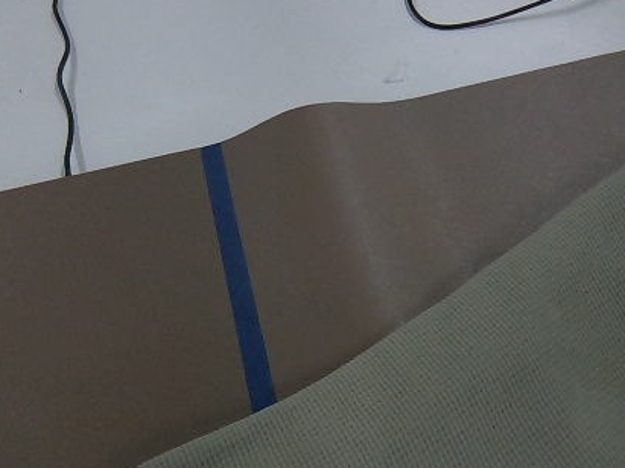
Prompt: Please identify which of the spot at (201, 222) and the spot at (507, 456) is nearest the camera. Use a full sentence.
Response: In the depth comparison of the spot at (201, 222) and the spot at (507, 456), the closer one is the spot at (507, 456).

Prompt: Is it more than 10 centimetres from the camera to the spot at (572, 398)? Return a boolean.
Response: True

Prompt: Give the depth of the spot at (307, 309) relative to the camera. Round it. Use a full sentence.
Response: From the lens, the spot at (307, 309) is about 29 centimetres away.

